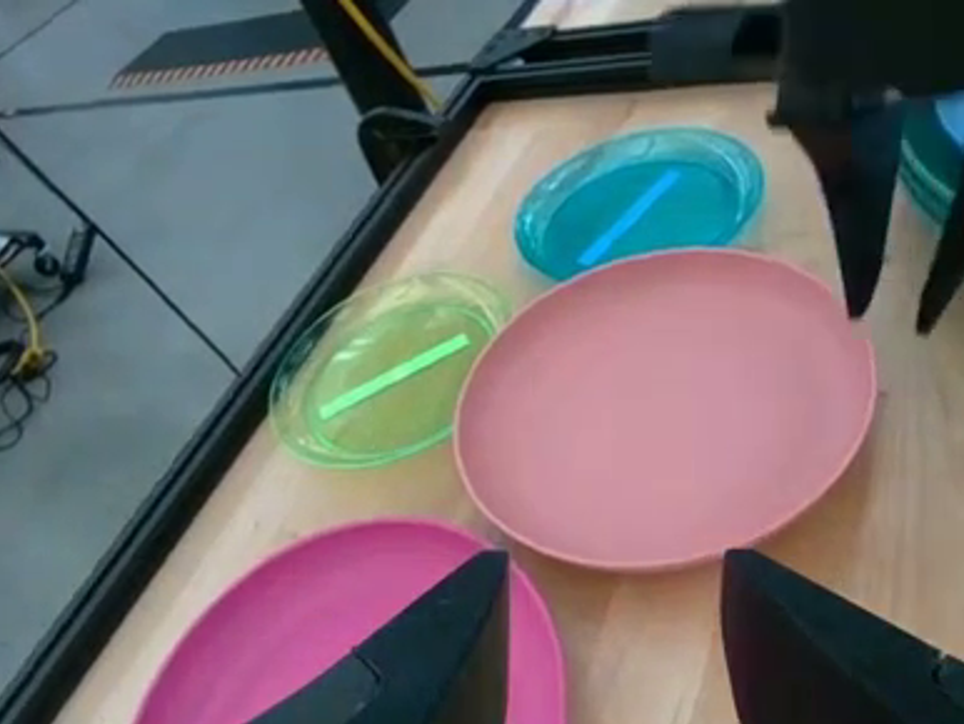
> To drop the pink plate at (668, 403) out of the shot soonest, which way should the camera pan, left or right?
Left
> For a narrow frame that holds only half the photo, right or left, which half should go in so the part of the pink plate at (668, 403) is included?
Right
